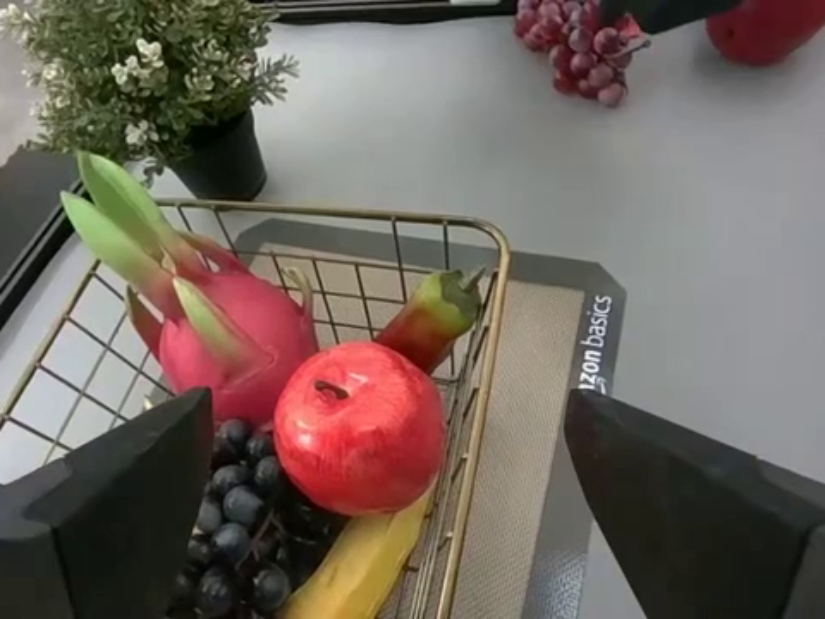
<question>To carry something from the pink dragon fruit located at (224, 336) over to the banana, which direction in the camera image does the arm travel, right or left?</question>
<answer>Right.</answer>
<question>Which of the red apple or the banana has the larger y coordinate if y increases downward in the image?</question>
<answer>The banana.</answer>
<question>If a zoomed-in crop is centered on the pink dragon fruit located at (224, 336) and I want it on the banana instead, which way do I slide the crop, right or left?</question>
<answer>Right.</answer>
